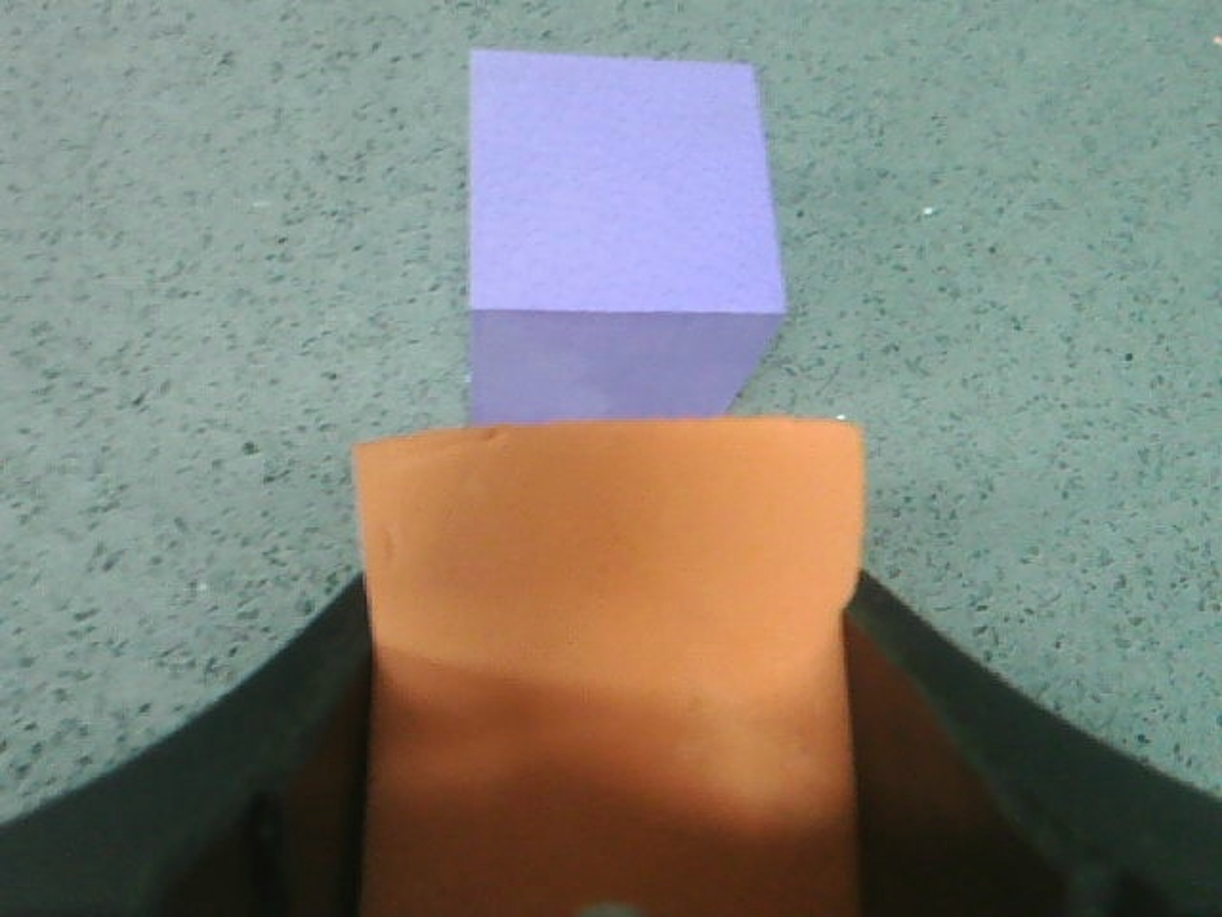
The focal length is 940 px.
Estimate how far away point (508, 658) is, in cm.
9.6
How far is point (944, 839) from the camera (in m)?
0.06
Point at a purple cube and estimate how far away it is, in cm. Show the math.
Position in the image: (631, 281)
Edges: (470, 236), (776, 236)
Apparent size = 776 - 470 = 306 px
Real size ≈ 5.7 cm
Distance from the camera = focal length * real size / apparent size = 940 * 5.7 / 306 = 17.5 cm
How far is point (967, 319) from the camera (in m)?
0.25
